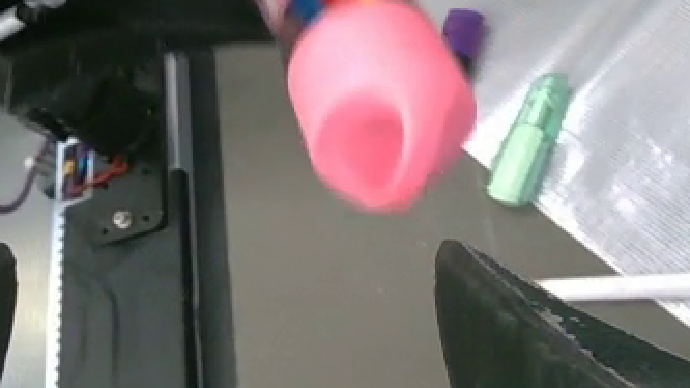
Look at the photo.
The approach depth from the fingertips to the white pen near 674,285 is about 5.3 in.
Measured sideways from the fingers, the position of the purple-capped marker near 463,28 is 5.9 in right.
Seen from the camera, the purple-capped marker near 463,28 lies at a depth of 21.2 in.
The green highlighter near 519,171 lies to the gripper's right.
In the gripper's forward direction, the gap from the tips to the green highlighter near 519,171 measures 8.6 in.
